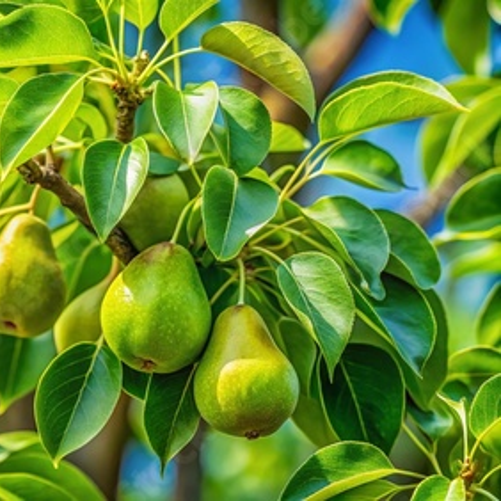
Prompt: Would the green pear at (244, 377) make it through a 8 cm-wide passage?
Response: Yes

